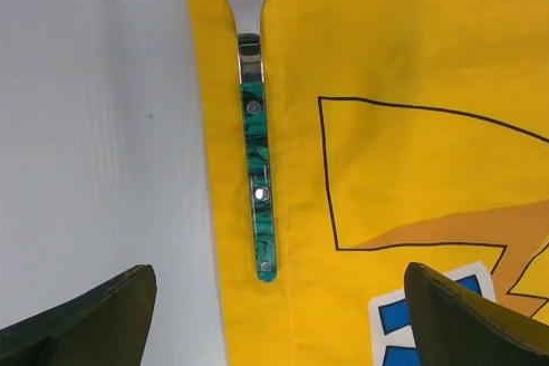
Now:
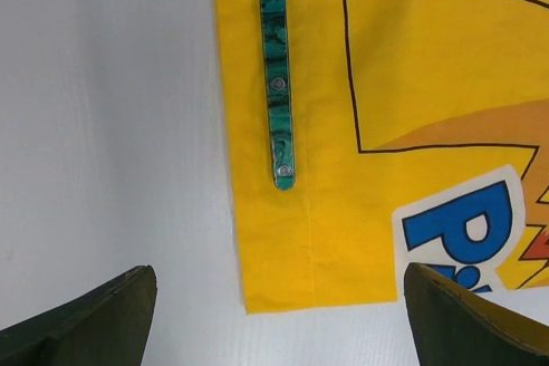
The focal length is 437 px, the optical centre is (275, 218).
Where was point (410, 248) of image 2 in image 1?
[386, 332]
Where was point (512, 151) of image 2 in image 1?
[482, 249]
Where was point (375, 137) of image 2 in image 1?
[352, 237]
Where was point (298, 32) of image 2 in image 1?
[279, 148]
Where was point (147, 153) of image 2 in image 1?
[142, 247]
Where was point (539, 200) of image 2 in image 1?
[509, 292]
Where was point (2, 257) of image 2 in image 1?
hidden
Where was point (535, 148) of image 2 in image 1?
[503, 248]
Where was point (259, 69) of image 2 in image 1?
[243, 179]
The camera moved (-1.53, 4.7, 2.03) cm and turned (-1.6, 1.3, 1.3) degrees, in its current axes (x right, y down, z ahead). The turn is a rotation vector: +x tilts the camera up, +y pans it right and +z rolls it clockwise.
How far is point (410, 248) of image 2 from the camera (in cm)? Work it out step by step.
Match in image 1: (386, 332)
Lens distortion: small
With the camera's turn undone = (386, 332) rotated by (1.6, -1.3, -1.3) degrees = (377, 316)
Shift in y = 316 - 248 = 68 px
Pixels from centre = 316 - 218 = 98 px
Depth = (focal length × move down - pixels from centre × move ahead) / shift = (437 × 4.7 - 98 × 2.03) / 68 = (2053.9 - 198.94) / 68 = 1854.96 / 68 = 27.3 cm
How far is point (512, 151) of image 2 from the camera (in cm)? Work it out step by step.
Match in image 1: (482, 249)
Lens distortion: small
With the camera's turn undone = (482, 249) rotated by (1.6, -1.3, -1.3) degrees = (470, 232)
Shift in y = 232 - 151 = 81 px
Pixels from centre = 232 - 218 = 14 px
Depth = (focal length × move down - pixels from centre × move ahead) / shift = (437 × 4.7 - 14 × 2.03) / 81 = (2053.9 - 28.42) / 81 = 2025.48 / 81 = 25.0 cm
